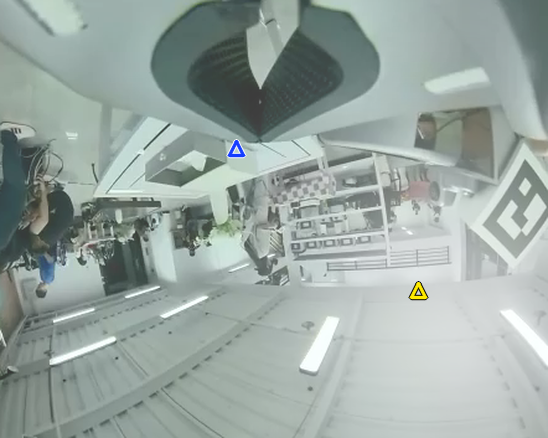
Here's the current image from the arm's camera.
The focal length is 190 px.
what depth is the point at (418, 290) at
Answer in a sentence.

Its depth is about 3.07 meters.

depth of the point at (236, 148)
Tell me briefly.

Around 0.51 meters.

